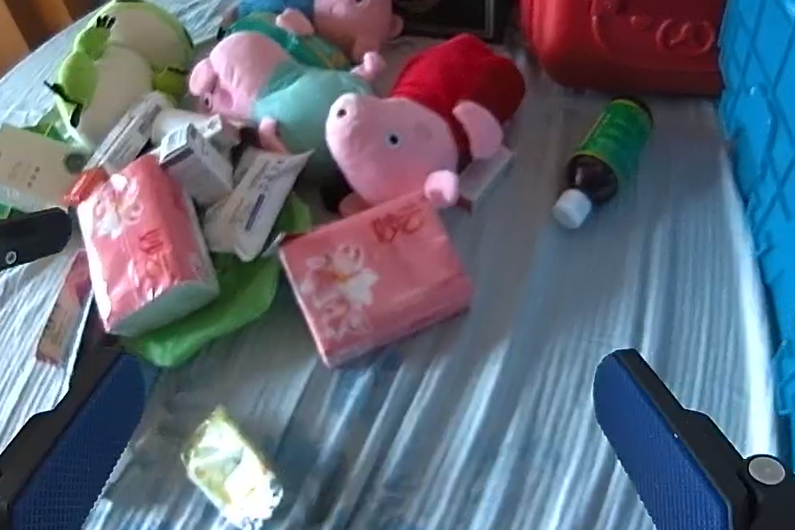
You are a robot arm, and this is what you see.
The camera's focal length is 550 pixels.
1. Is pulling the dark bottle at x=605, y=161 to the left in the photo a way to move it away from the pink tissue pack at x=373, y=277?
no
2. From the camera, which is not to the right of the other, the pink tissue pack or the dark bottle at x=605, y=161?
the pink tissue pack
